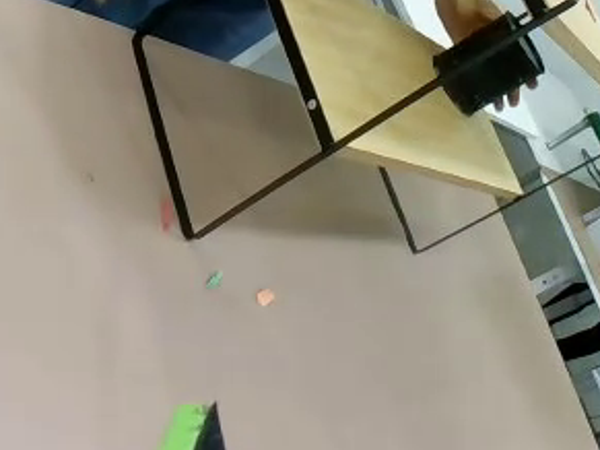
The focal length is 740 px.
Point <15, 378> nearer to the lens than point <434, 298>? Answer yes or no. Yes.
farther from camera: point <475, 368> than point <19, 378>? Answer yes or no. Yes.
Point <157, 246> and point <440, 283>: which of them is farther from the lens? Point <440, 283>.
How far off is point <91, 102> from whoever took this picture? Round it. Approximately 63cm.
